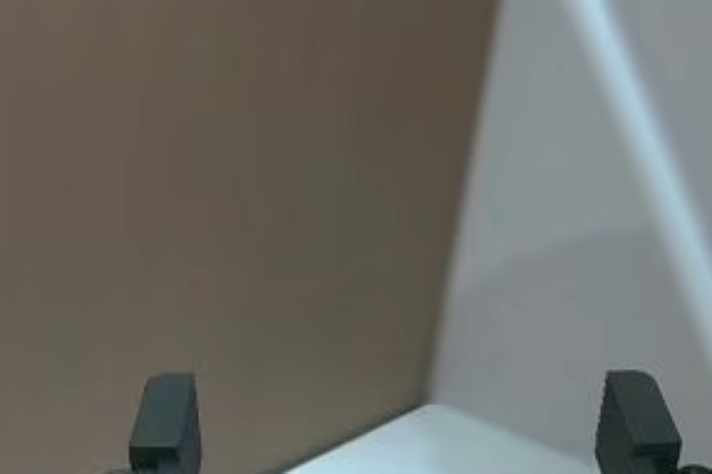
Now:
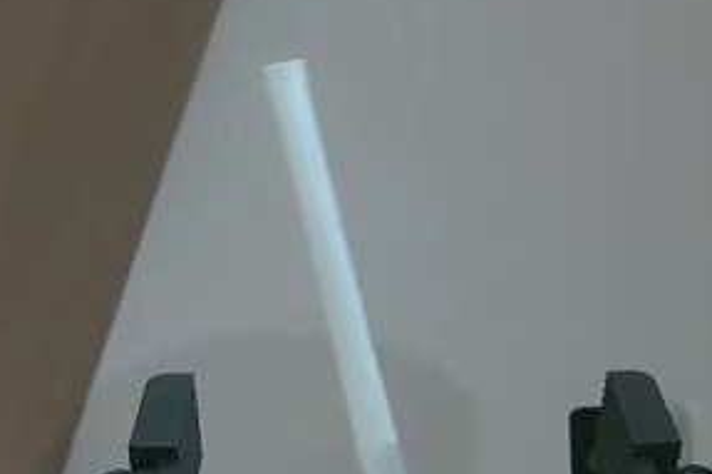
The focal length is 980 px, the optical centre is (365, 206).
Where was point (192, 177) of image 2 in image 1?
[512, 93]
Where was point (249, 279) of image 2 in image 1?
[579, 184]
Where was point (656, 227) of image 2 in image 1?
out of view
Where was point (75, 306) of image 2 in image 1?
[420, 227]
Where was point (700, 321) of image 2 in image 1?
out of view
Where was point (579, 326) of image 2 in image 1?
out of view
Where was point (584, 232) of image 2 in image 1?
out of view
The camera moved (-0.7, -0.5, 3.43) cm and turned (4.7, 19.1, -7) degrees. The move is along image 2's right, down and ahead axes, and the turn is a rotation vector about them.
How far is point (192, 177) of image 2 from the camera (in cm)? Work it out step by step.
In image 1: (512, 93)
Lens distortion: small
With the camera's turn undone = (512, 93) rotated by (-4.7, -19.1, 7) degrees = (191, 173)
Parallax in y = 173 - 177 = -4 px, too small to triangulate
Estimated depth ≈ 86.7 cm
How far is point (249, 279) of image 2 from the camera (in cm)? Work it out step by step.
In image 1: (579, 184)
Lens distortion: small
With the camera's turn undone = (579, 184) rotated by (-4.7, -19.1, 7) degrees = (245, 271)
Parallax in y = 271 - 279 = -8 px, too small to triangulate
Estimated depth ≈ 85.1 cm
